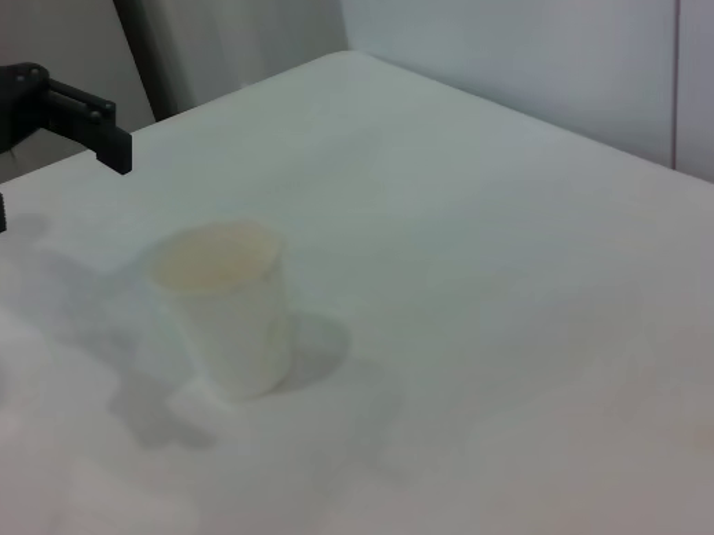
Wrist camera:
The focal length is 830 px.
Input: From end to end, how long is the cup (inches)? Roughly is fine.
Output: 4in
Input: For this image, determine the depth of the cup. (Unit: inches) Roughly is fine.
Output: 17in
Input: is the cup over 1.8in wide
Output: yes
